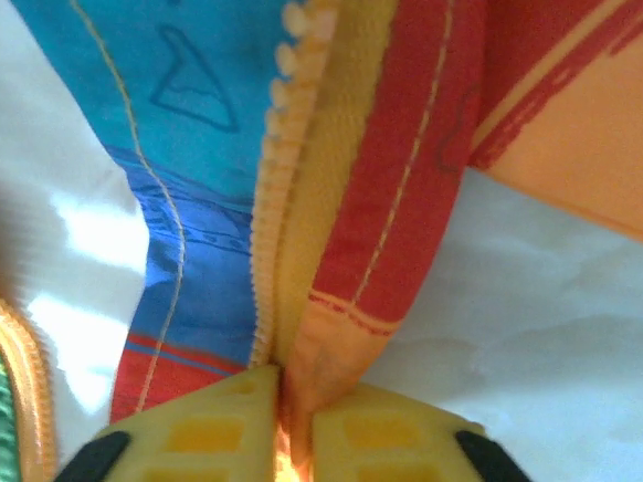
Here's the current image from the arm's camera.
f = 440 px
The gap between the jaw tips and the orange zipper teeth @ (14,337) is about 0.07 meters.
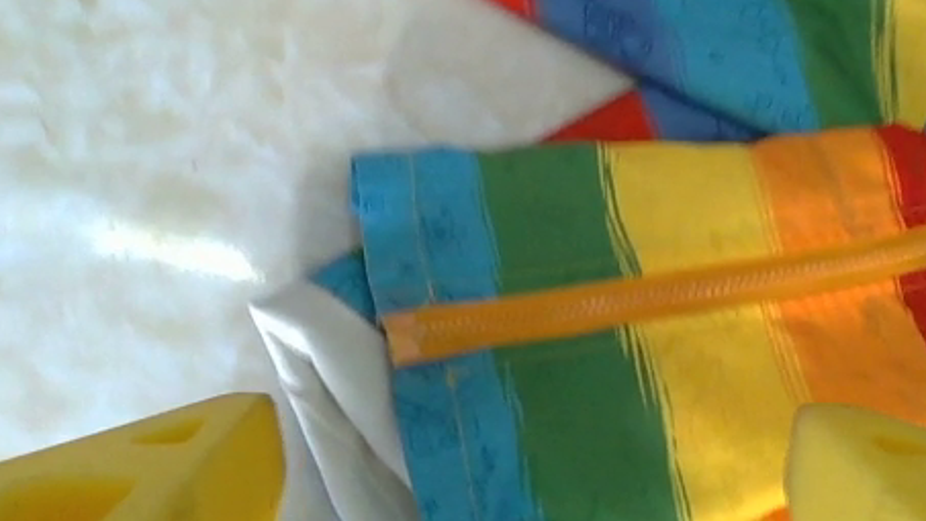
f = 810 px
The gap between the jaw tips and the orange zipper teeth @ (432,334) is about 0.20 meters.
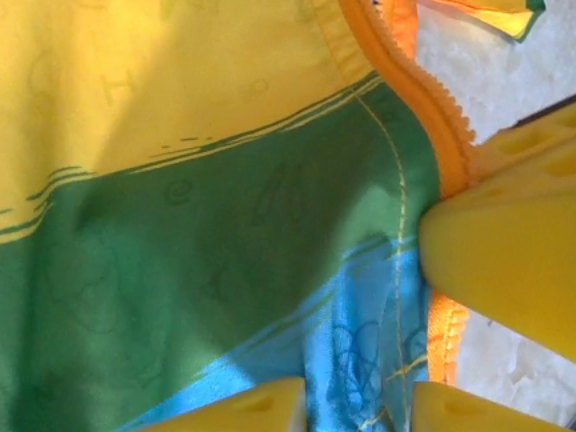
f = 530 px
The gap between the jaw tips and the orange zipper teeth @ (460,140) is about 0.06 meters.
